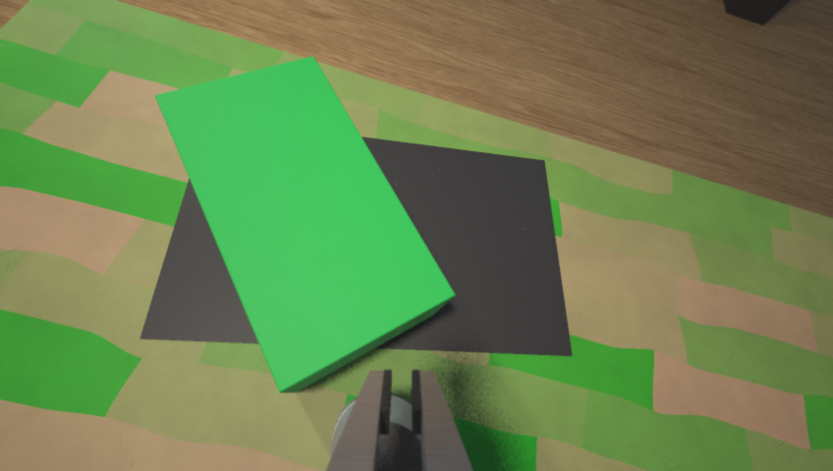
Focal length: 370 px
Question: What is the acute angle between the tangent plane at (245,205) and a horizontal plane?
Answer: approximately 0°

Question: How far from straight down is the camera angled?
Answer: approximately 25°

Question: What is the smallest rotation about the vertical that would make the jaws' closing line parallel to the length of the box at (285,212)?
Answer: approximately 60°

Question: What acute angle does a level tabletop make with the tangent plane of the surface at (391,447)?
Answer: approximately 0°

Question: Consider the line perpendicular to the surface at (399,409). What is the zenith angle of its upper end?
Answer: approximately 66°

